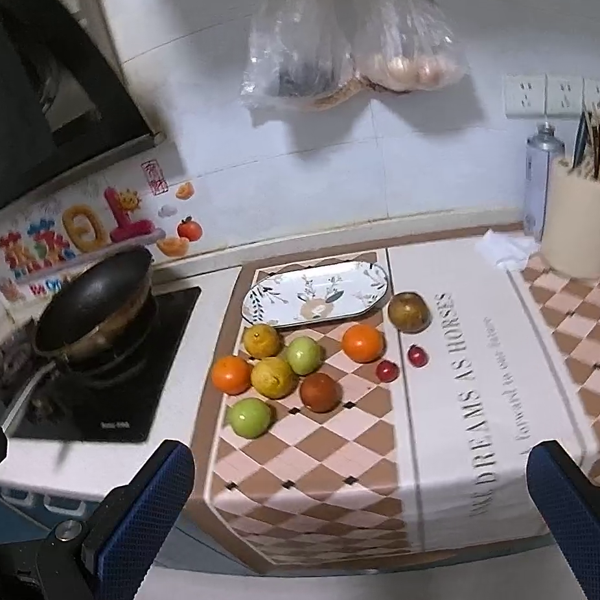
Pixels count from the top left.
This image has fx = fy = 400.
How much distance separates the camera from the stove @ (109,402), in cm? 63.2cm
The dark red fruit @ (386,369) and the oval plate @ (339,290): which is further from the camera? the oval plate
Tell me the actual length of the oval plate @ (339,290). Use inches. 10.9in
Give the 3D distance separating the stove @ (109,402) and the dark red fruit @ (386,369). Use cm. 51.4cm
